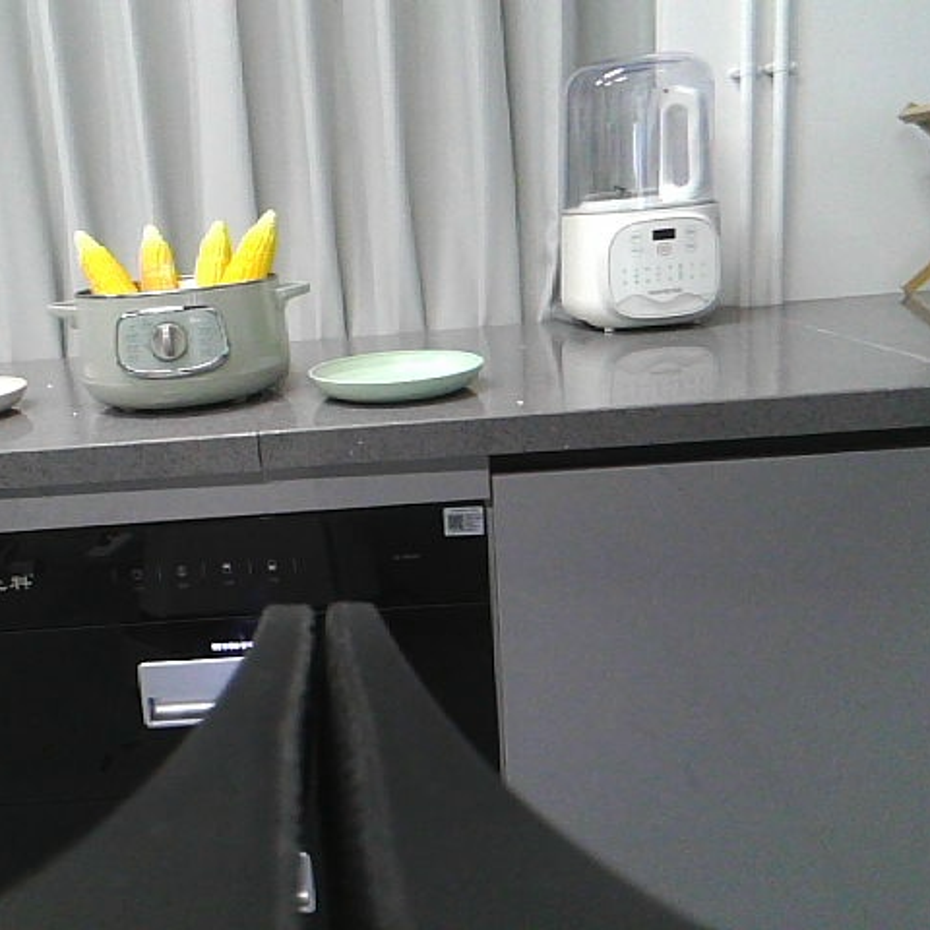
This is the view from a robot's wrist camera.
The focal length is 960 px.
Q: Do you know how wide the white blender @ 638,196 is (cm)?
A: 23.0 centimeters
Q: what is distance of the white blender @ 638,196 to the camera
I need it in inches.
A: 53.7 inches
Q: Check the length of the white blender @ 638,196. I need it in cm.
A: 36.9 centimeters
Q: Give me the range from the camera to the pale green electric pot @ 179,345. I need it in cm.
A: 102.5 centimeters
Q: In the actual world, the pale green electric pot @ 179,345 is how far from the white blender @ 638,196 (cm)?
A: 72.8 centimeters
